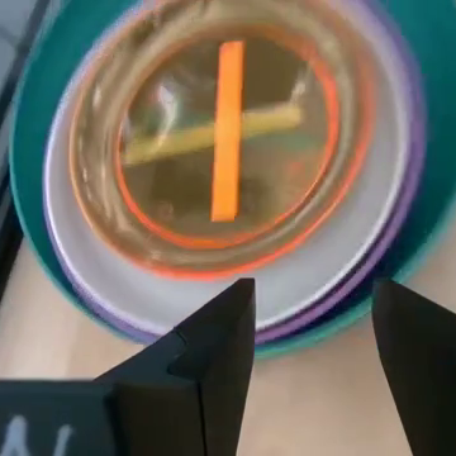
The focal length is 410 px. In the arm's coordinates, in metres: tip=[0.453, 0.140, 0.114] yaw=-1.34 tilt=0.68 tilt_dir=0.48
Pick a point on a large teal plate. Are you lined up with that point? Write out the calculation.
Large teal plate: pixel (446, 114)
Where the gripper would land if lowered straight down: (335, 324)
Gap right in the picture ≈ 0.055 m
Gap up in the picture ≈ 0.094 m
Picture right, in the arm's axes = (cos(yaw), sin(yaw)) = (cos(-1.34), sin(-1.34)) = (0.229, -0.973)
Picture up, in the arm's axes = (-sin(yaw), cos(yaw)) = (0.973, 0.229)
Move = gap right × picture right + gap up × picture up = 0.055 × (0.229, -0.973) + 0.094 × (0.973, 0.229) = (0.104, -0.032) m
New position = tip + move = (0.453, 0.140) + (0.104, -0.032) = (0.557, 0.108) m
Length of the move = √(0.104² + (-0.032)²) = 0.109 m
Lined up (within 0.02 m)? 0.109 ≥ 0.02, so no
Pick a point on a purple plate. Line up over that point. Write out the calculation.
Purple plate: pixel (405, 190)
Where the gripper would land if lowered straight down: (335, 324)
Gap right in the picture ≈ 0.032 m
Gap up in the picture ≈ 0.052 m
Picture right, in the arm's axes = (cos(yaw), sin(yaw)) = (cos(-1.34), sin(-1.34)) = (0.229, -0.973)
Picture up, in the arm's axes = (-sin(yaw), cos(yaw)) = (0.973, 0.229)
Move = gap right × picture right + gap up × picture up = 0.032 × (0.229, -0.973) + 0.052 × (0.973, 0.229) = (0.058, -0.019) m
New position = tip + move = (0.453, 0.140) + (0.058, -0.019) = (0.511, 0.121) m
Length of the move = √(0.058² + (-0.019)²) = 0.061 m
Lined up already (within 0.02 m)? 0.061 ≥ 0.02, so no
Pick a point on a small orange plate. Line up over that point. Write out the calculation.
Small orange plate: pixel (186, 190)
Where the gripper would land if lowered straight down: (335, 324)
Gap right in the picture ≈ -0.071 m
Gap up in the picture ≈ 0.067 m
Picture right, in the arm's axes = (cos(yaw), sin(yaw)) = (cos(-1.34), sin(-1.34)) = (0.229, -0.973)
Picture up, in the arm's axes = (-sin(yaw), cos(yaw)) = (0.973, 0.229)
Move = gap right × picture right + gap up × picture up = -0.071 × (0.229, -0.973) + 0.067 × (0.973, 0.229) = (0.049, 0.084) m
New position = tip + move = (0.453, 0.140) + (0.049, 0.084) = (0.502, 0.224) m
Length of the move = √(0.049² + 0.084²) = 0.097 m
Lined up already (within 0.02 m)? 0.097 ≥ 0.02, so no
